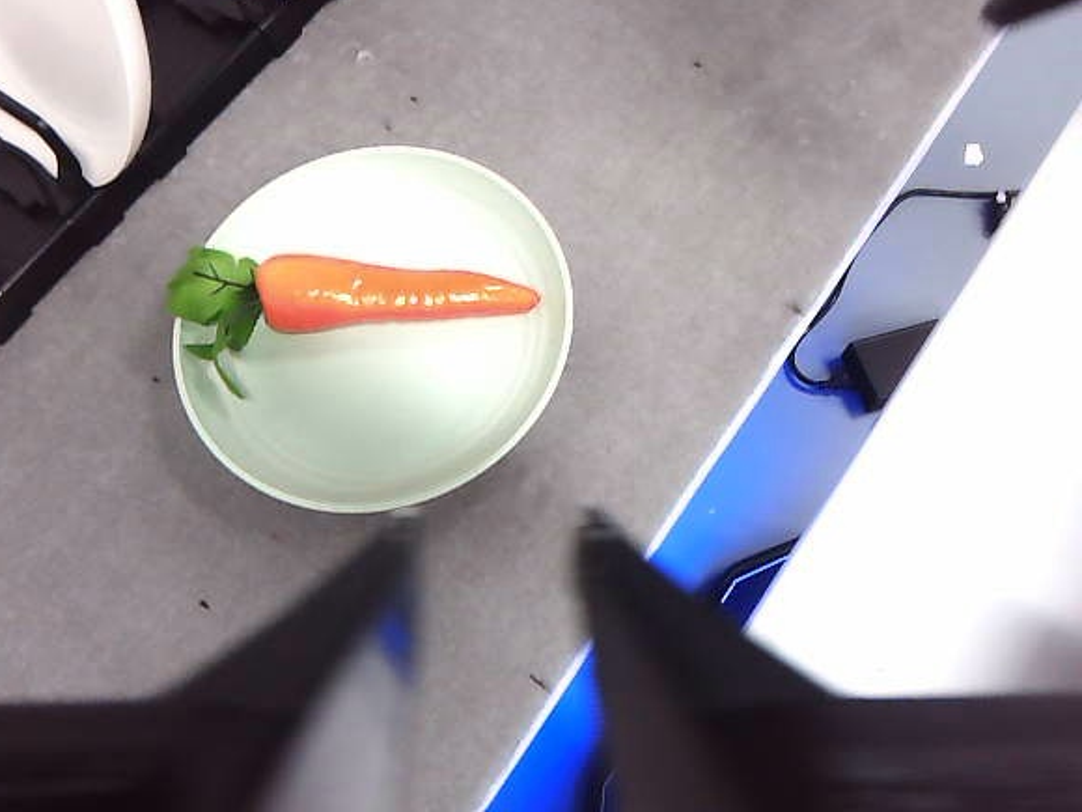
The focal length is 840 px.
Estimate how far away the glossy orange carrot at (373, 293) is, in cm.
41.7
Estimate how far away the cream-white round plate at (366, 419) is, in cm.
42.4
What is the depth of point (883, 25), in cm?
49.1
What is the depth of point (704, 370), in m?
0.42
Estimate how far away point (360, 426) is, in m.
0.42
